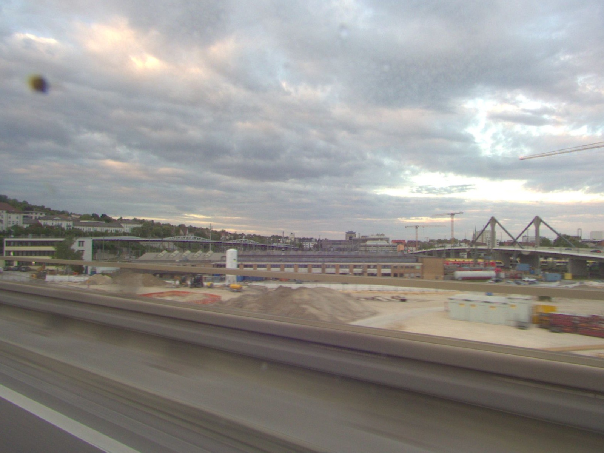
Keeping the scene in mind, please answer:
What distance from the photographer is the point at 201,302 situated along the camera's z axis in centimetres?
6479

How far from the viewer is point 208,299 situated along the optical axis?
6617 cm

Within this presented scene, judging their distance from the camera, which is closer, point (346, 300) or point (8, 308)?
point (8, 308)

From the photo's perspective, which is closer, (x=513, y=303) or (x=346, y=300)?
(x=513, y=303)

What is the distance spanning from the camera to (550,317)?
43457mm

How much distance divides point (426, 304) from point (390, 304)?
6788 millimetres

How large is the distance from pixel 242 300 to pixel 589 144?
3060 inches

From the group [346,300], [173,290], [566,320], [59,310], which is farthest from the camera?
[173,290]

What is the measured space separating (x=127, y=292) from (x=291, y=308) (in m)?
42.1

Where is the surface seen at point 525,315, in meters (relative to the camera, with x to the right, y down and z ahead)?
(28.02, 10.65, 44.92)

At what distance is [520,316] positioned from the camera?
149ft

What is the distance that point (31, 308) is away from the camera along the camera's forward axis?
6113mm

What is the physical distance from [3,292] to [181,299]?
67.7m

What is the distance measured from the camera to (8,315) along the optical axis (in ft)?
21.2

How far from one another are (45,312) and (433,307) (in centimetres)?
6392

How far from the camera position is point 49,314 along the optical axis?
5750 mm

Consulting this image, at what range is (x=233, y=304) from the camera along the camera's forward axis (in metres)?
52.7

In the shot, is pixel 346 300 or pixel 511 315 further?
pixel 346 300

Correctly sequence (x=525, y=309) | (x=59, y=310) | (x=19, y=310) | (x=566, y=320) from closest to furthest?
(x=59, y=310) → (x=19, y=310) → (x=566, y=320) → (x=525, y=309)

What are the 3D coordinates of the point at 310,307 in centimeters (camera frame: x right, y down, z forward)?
(104, 951, 4539)

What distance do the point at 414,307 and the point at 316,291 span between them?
22945 mm

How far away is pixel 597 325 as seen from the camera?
39878 millimetres

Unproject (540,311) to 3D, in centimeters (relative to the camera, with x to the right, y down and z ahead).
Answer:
(3209, 1095, 4810)
